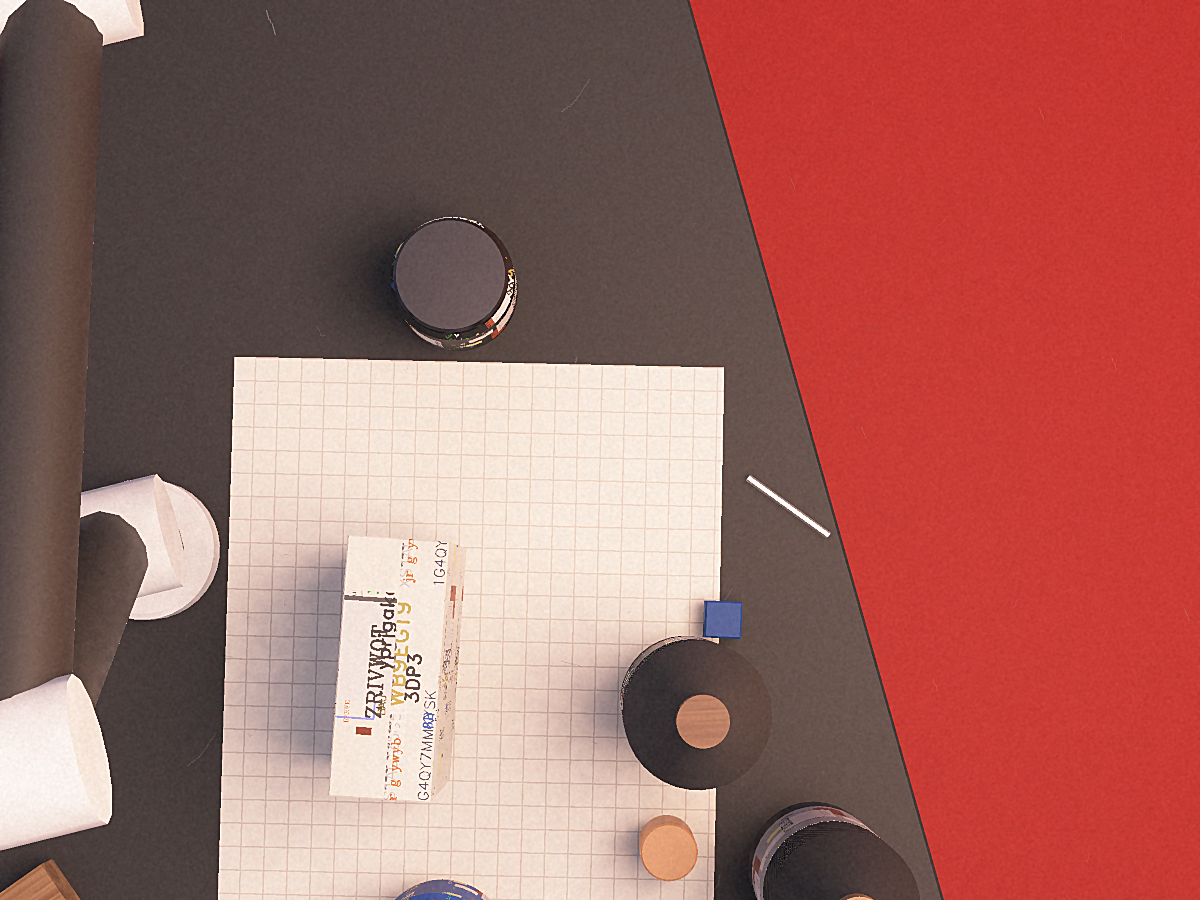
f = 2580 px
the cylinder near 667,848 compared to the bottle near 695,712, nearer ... the bottle
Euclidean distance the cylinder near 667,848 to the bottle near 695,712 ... 26 cm
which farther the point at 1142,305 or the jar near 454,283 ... the point at 1142,305
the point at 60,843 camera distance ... 175 cm
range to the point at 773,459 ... 177 cm
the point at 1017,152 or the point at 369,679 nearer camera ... the point at 369,679
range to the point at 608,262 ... 178 cm
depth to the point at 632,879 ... 175 cm
